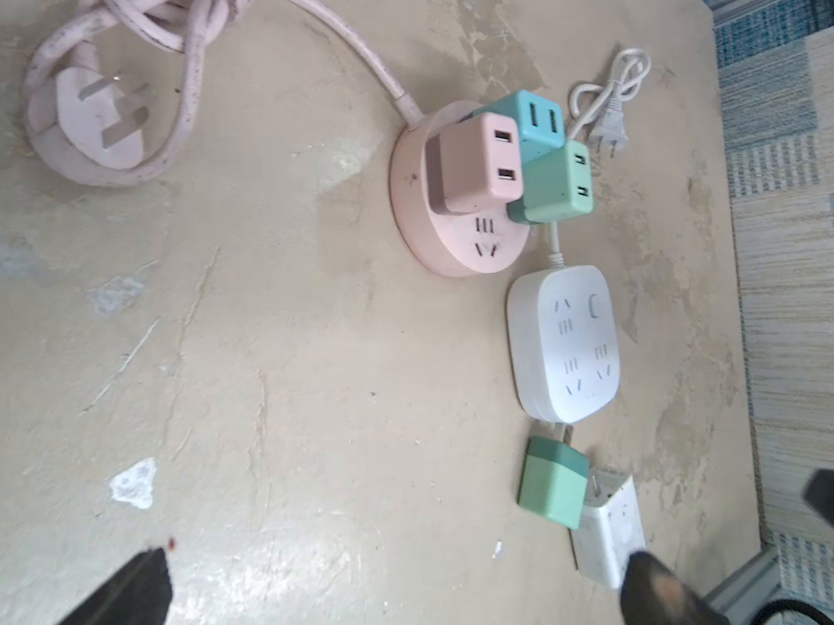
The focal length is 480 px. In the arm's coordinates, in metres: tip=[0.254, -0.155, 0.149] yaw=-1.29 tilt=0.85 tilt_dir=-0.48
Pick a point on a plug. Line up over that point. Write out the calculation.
Plug: at (478, 145)
Going straight down, the gripper lands at: (187, 412)
Error right in the picture: about 0.112 m
Error up in the picture: about 0.114 m
Picture right, in the arm's axes = (cos(yaw), sin(yaw)) = (cos(-1.29), sin(-1.29)) = (0.277, -0.961)
Picture up, in the arm's axes = (-sin(yaw), cos(yaw)) = (0.961, 0.277)
Move = error right * picture right + error up * picture up = 0.112 * (0.277, -0.961) + 0.114 * (0.961, 0.277) = (0.141, -0.076) m
Goal = tip + move = (0.254, -0.155) + (0.141, -0.076) = (0.395, -0.231) m
Distance to move = sqrt(0.141^2 + (-0.076)^2) = 0.160 m
Lined up already (within 0.02 m)? 0.160 >= 0.02, so no
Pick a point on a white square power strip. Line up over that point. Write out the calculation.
White square power strip: at (563, 334)
Going straight down, the gripper lands at: (187, 412)
Error right in the picture: about 0.237 m
Error up in the picture: about 0.023 m
Picture right, in the arm's axes = (cos(yaw), sin(yaw)) = (cos(-1.29), sin(-1.29)) = (0.277, -0.961)
Picture up, in the arm's axes = (-sin(yaw), cos(yaw)) = (0.961, 0.277)
Move = error right * picture right + error up * picture up = 0.237 * (0.277, -0.961) + 0.023 * (0.961, 0.277) = (0.088, -0.221) m
Goal = tip + move = (0.254, -0.155) + (0.088, -0.221) = (0.342, -0.376) m
Distance to move = sqrt(0.088^2 + (-0.221)^2) = 0.238 m
Lined up already (within 0.02 m)? 0.238 >= 0.02, so no
